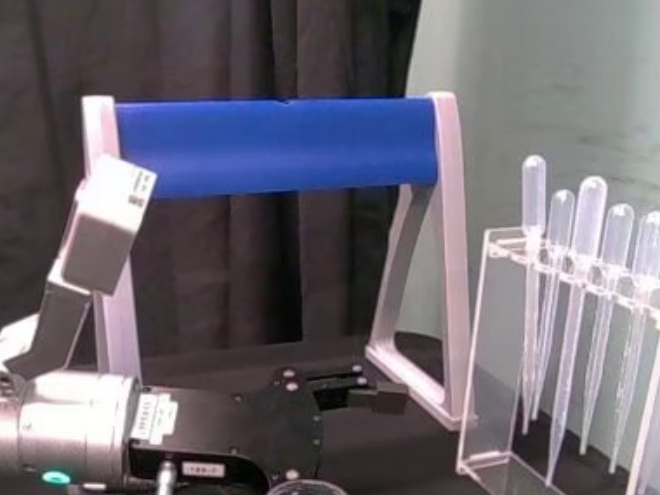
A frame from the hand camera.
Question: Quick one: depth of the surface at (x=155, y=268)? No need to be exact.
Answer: 111cm from the camera.

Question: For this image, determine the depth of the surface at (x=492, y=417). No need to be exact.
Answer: 54cm, roughly.

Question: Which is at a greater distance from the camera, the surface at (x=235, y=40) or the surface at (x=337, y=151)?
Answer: The surface at (x=235, y=40).

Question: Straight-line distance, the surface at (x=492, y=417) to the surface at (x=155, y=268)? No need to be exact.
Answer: Around 71cm.

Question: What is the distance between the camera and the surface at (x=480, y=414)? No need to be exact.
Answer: Depth: 53cm.

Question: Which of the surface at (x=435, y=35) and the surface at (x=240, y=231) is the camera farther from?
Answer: The surface at (x=435, y=35), it's more distant.

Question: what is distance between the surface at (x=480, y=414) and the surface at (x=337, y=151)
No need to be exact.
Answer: It comes to 23cm.

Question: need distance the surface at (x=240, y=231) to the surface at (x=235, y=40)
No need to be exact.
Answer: Just about 27cm.

